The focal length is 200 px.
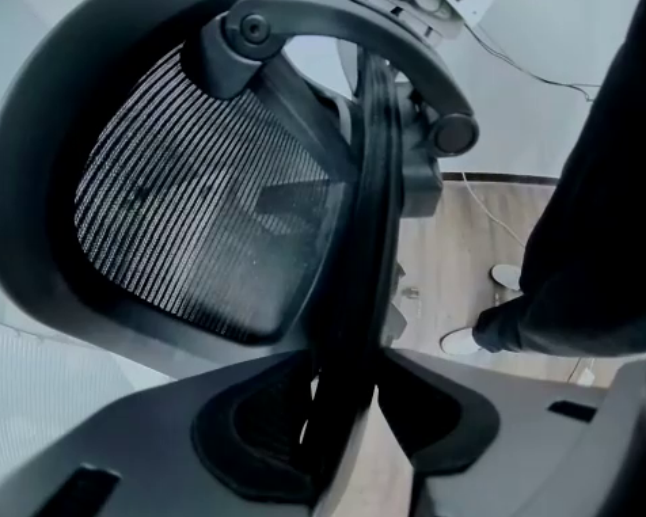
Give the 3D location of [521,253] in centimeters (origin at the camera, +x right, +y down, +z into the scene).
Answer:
(112.2, -3.2, 85.5)

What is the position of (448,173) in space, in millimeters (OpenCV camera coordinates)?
(813, -569, 1136)

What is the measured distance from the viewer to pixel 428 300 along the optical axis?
946 mm

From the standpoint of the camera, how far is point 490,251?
36.25 inches

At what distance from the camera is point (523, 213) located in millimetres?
912

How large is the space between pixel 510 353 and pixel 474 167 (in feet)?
3.698

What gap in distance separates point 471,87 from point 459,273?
97.4cm

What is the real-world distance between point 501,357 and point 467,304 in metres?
0.332

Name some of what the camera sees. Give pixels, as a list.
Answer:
- mesh (197, 225)

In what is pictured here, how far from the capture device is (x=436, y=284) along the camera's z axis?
0.958m

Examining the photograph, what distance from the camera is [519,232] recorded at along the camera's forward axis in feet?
2.928

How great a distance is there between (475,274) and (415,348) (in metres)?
0.505

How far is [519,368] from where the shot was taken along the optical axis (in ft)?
2.227

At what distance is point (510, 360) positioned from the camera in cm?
71.2

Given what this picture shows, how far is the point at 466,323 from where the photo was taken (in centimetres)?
84.8
